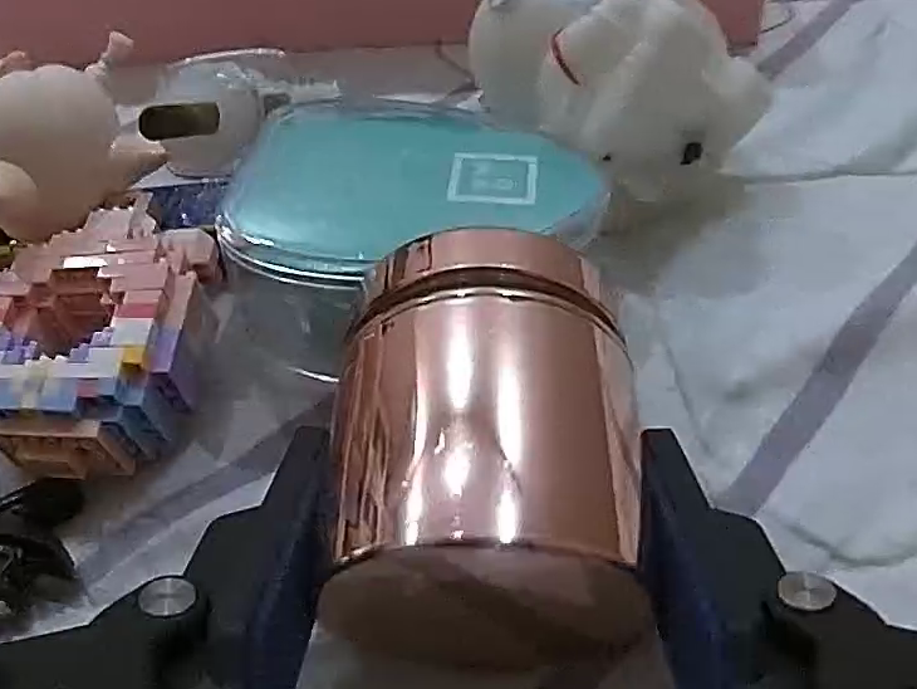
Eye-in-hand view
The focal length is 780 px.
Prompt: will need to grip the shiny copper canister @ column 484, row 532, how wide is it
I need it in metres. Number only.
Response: 0.040

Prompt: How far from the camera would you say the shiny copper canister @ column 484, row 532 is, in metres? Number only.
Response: 0.083

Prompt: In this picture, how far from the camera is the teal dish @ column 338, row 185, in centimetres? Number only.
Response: 13.9

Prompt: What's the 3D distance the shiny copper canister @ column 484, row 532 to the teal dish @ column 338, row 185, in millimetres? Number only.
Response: 76

